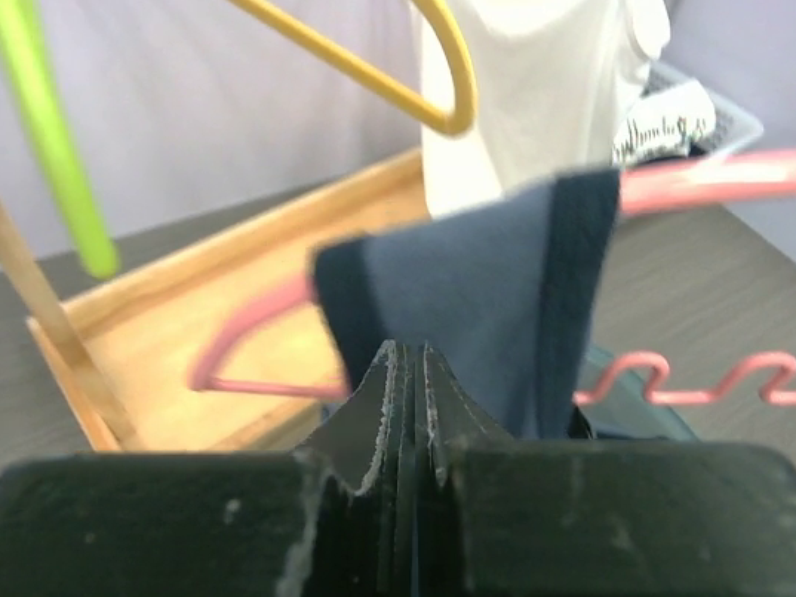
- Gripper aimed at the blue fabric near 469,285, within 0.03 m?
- yes
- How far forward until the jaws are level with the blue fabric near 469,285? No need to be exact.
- about 0.02 m
